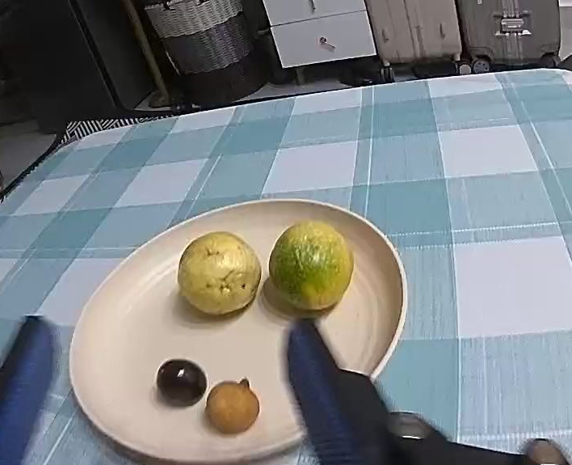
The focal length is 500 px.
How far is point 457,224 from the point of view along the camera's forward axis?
329mm

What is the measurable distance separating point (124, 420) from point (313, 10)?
5.225 feet

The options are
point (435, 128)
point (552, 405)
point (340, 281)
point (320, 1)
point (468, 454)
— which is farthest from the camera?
point (320, 1)

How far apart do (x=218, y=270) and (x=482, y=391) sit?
0.523 ft

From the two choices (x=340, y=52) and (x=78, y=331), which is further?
(x=340, y=52)

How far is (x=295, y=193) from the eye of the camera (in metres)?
0.41

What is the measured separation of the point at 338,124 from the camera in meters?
0.49

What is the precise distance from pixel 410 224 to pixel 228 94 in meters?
1.59

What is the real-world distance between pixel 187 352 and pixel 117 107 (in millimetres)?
1876

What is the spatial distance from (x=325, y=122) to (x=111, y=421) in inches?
14.05

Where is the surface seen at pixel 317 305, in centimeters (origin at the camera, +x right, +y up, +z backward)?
(1.8, -4.0, -27.3)

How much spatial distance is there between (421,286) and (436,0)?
1.44m

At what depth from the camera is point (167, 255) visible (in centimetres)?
34.8

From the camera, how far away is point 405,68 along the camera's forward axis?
165.7 centimetres

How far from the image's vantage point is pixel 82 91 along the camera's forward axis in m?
1.95

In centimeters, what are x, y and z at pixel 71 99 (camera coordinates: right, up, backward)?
(-93.4, 59.5, -199.4)

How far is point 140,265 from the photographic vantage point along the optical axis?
1.110 feet

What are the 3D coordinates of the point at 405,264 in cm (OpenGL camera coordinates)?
(7.7, -2.0, -31.3)

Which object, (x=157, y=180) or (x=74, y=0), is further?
(x=74, y=0)

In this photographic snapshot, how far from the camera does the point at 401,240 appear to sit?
0.33m

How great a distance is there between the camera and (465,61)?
1564mm

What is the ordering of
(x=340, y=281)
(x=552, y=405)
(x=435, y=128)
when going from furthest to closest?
(x=435, y=128) → (x=340, y=281) → (x=552, y=405)

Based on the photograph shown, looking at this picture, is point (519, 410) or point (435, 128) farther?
point (435, 128)
